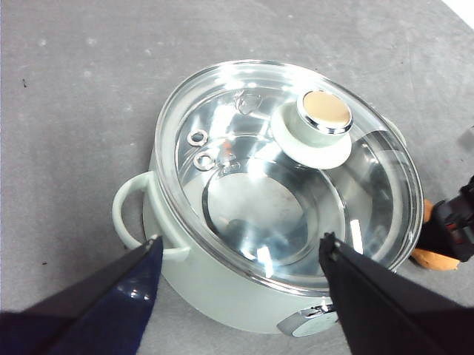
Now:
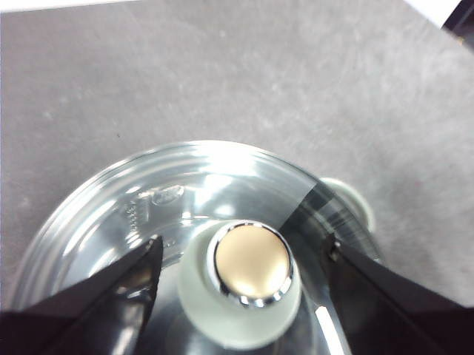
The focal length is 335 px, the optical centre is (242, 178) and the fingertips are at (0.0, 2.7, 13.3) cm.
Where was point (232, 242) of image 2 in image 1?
[314, 98]
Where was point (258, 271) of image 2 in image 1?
[332, 115]
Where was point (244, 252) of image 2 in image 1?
[322, 105]
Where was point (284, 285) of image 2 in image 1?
[348, 125]
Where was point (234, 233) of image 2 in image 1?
[315, 93]
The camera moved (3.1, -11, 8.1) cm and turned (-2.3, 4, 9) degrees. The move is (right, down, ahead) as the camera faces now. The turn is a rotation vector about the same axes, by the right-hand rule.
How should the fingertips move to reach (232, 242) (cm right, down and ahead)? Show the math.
In image 1: (314, 98)
Lens distortion: small
With the camera's turn undone = (314, 98) rotated by (2.3, -4, -9) degrees = (276, 76)
Parallax in y = 76 - 242 = -166 px
Pixels from centre = 76 - 178 = -102 px
Depth = (focal length * move down - pixels from centre * move ahead) / parallax = (335 * (-11) - (-102) * 8.1) / (-166) = (-3685 - (-826.2)) / (-166) = -2858.8 / (-166) = 17.2 cm
Right of the camera = (x - centre x) * depth / focal length = (232 - 242) * 17.2 / 335 = -0.5 cm
Down from the camera = (y - centre y) * depth / focal length = (242 - 178) * 17.2 / 335 = 3.3 cm
Offset = (right, down, depth) - fingertips = (-0.5, 3.3, 17.2) - (0.0, 2.7, 13.3) = (-0.5, 0.6, 3.9) cm
Is that point where the fingertips would close? no
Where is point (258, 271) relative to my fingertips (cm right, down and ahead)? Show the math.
In image 1: (332, 115)
Lens distortion: small
With the camera's turn undone = (332, 115) rotated by (2.3, -4, -9) degrees = (296, 91)
Parallax in y = 91 - 271 = -180 px
Pixels from centre = 91 - 178 = -87 px
Depth = (focal length * move down - pixels from centre * move ahead) / parallax = (335 * (-11) - (-87) * 8.1) / (-180) = (-3685 - (-704.7)) / (-180) = -2980.3 / (-180) = 16.6 cm
Right of the camera = (x - centre x) * depth / focal length = (258 - 242) * 16.6 / 335 = 0.8 cm
Down from the camera = (y - centre y) * depth / focal length = (271 - 178) * 16.6 / 335 = 4.6 cm
Offset = (right, down, depth) - fingertips = (0.8, 4.6, 16.6) - (0.0, 2.7, 13.3) = (0.8, 1.9, 3.3) cm
Is that point where the fingertips would close? no
